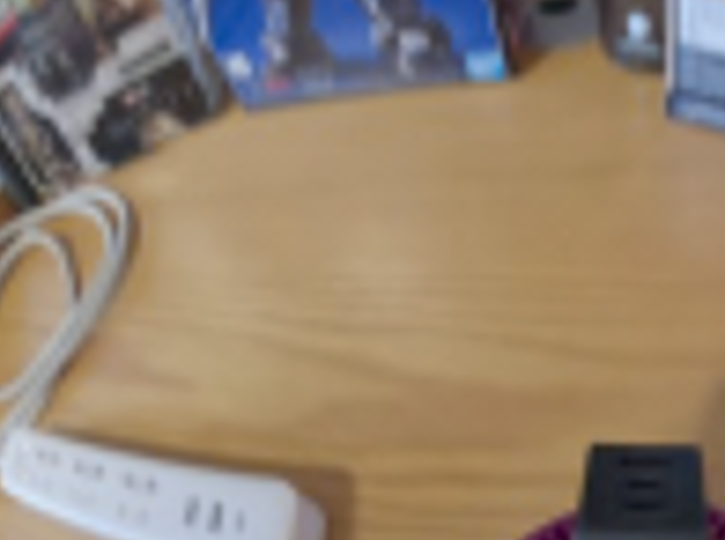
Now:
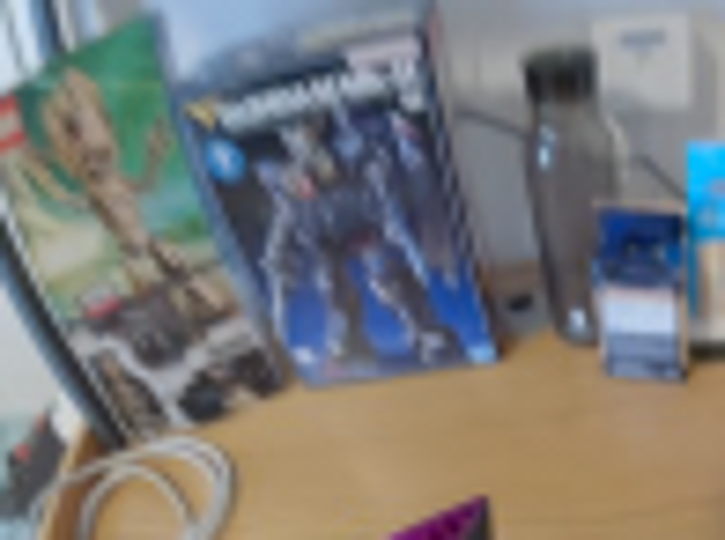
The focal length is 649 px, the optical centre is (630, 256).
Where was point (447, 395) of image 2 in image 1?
[429, 123]
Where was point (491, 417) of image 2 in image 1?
[484, 163]
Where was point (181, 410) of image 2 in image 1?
[92, 150]
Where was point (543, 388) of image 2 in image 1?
[570, 126]
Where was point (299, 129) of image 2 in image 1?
out of view
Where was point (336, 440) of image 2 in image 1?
[263, 184]
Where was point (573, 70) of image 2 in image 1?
out of view
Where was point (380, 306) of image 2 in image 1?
out of view
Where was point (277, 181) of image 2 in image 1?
out of view
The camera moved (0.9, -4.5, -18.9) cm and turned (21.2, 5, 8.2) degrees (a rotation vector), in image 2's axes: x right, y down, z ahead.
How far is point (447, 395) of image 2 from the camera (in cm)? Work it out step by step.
Match in image 1: (429, 123)
Lens distortion: too large to triangulate
Estimated depth ≈ 53.3 cm
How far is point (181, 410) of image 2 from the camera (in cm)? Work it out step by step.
Match in image 1: (92, 150)
Lens distortion: too large to triangulate
Estimated depth ≈ 48.4 cm
